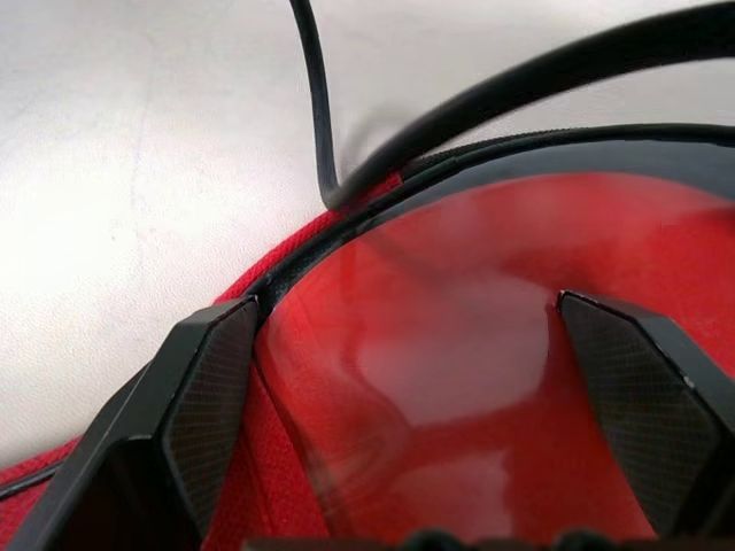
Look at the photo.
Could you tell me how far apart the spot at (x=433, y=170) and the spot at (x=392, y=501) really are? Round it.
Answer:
3 inches
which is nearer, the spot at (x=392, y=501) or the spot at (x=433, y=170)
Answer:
the spot at (x=392, y=501)
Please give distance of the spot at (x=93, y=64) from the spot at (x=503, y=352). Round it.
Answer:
6 inches
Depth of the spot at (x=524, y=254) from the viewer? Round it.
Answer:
4 inches
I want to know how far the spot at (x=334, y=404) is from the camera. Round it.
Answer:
4 inches
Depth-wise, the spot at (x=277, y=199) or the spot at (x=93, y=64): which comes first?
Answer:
the spot at (x=277, y=199)
